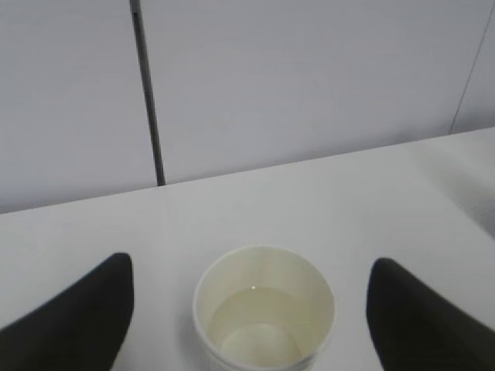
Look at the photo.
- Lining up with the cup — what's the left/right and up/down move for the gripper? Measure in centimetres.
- 0.8 cm to the right, 9.4 cm down
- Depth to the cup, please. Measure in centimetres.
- 24.5 cm
